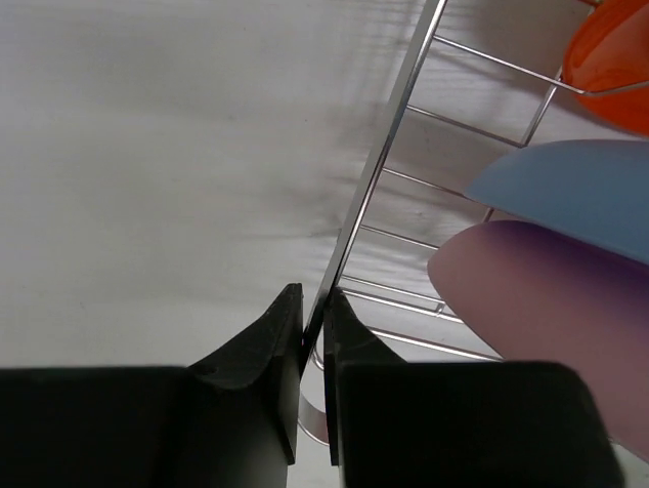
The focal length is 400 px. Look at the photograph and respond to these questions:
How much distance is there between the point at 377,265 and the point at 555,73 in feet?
0.443

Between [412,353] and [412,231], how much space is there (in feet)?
0.301

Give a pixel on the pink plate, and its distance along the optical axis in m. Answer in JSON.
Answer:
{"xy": [552, 307], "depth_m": 0.123}

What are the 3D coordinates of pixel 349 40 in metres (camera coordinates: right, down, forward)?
(0.012, -0.096, 0.190)

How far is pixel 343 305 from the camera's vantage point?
117mm

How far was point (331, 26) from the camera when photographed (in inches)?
7.36

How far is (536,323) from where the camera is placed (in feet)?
0.410

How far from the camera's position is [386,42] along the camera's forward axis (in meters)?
0.190

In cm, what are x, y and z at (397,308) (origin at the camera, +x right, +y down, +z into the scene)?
(4.7, 4.1, 25.6)

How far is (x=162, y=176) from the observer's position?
217 millimetres

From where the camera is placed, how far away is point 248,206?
225 millimetres

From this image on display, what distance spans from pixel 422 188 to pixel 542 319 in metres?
0.112

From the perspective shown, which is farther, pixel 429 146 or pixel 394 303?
pixel 394 303

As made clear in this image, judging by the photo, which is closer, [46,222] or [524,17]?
[524,17]

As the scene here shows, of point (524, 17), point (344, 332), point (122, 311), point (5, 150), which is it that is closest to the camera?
point (344, 332)

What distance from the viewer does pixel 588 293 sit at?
11.8 cm

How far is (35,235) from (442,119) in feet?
0.776

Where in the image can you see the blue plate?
(581, 188)

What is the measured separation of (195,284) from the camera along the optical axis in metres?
0.247

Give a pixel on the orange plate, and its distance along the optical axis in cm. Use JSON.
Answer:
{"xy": [617, 61], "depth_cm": 18.9}

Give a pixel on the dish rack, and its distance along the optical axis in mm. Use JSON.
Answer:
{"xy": [388, 130], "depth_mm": 208}
